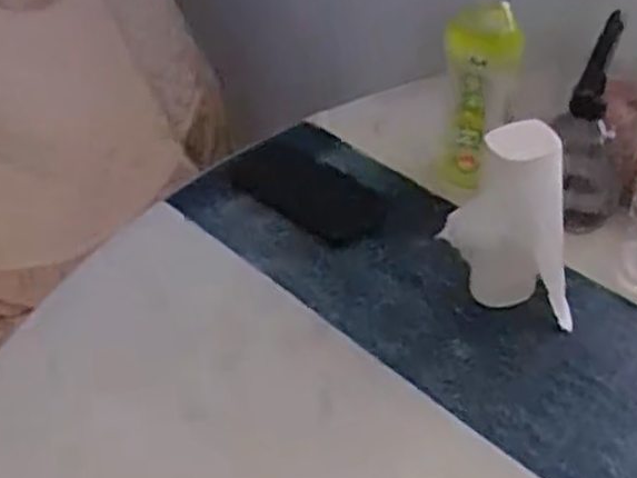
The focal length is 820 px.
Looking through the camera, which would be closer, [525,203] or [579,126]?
[525,203]

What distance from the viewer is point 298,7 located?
4.308 feet

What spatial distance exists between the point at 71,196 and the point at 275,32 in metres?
0.426

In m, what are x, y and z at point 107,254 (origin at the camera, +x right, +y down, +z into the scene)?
(-0.208, 0.015, 0.809)

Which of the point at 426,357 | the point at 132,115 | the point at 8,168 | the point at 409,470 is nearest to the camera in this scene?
the point at 409,470

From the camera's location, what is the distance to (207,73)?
1387 mm

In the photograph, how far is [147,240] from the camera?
2.646 feet

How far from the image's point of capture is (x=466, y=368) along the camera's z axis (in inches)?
26.46

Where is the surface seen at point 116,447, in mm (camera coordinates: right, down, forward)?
(-155, 159, 633)

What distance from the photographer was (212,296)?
734 mm

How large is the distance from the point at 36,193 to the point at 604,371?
91.3 cm

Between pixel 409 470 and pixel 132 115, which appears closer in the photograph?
pixel 409 470

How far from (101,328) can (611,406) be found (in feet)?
1.409

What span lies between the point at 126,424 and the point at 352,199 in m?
0.325

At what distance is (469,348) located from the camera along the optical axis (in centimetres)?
68.5

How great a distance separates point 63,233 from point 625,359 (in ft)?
2.929

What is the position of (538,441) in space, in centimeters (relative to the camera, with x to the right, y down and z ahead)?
(16.4, 15.1, 61.3)

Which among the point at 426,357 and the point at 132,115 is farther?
the point at 132,115

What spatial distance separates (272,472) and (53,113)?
2.865 ft

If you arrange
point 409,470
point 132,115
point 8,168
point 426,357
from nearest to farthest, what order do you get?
point 409,470 < point 426,357 < point 8,168 < point 132,115

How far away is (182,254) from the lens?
0.782 meters

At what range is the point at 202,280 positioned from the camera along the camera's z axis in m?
0.749

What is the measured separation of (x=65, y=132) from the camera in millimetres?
1268
